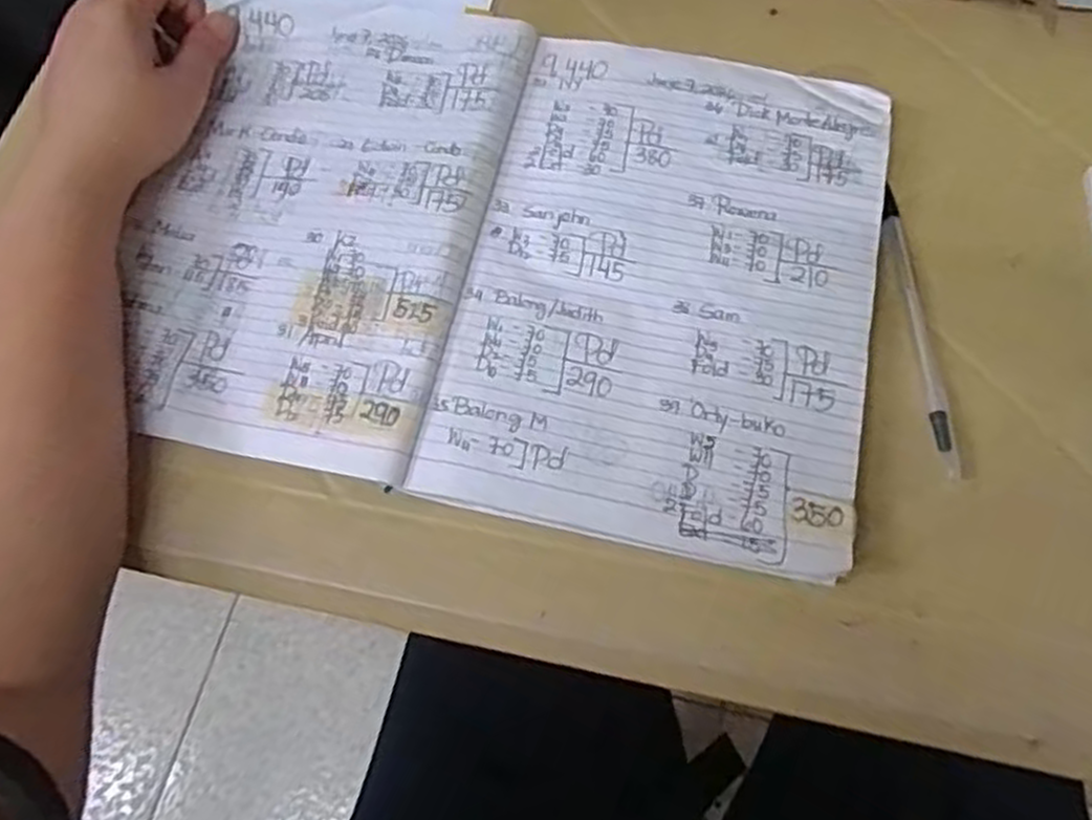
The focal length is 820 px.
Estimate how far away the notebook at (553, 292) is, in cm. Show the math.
Edge pixels: (125, 226), (867, 364)
Physical span ~ 35.9 cm
Span in pixels = sqrt((867 - 125)**2 + (364 - 226)**2) = 755 px
Depth = focal length * physical span / span in pixels = 820 * 35.9 / 755 = 39.0 cm
